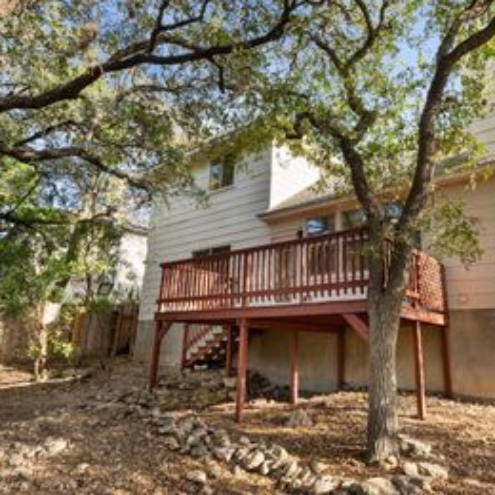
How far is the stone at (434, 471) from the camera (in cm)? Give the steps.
Edge pixels: (418, 468), (448, 472)
Actual size ≈ 32.8 cm
Apparent size = √((448 - 418)² + (472 - 468)²) = 30 px
Focal length ≈ 440 px
Distance = focal length × actual size / apparent size = 440 × 32.8 / 30 = 481.1 cm
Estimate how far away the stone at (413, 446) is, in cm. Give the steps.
Edge pixels: (399, 441), (431, 452)
Actual size ≈ 41.5 cm
Apparent size = √((431 - 399)² + (452 - 441)²) = 34 px
Distance = focal length × actual size / apparent size = 440 × 41.5 / 34 = 537.1 cm
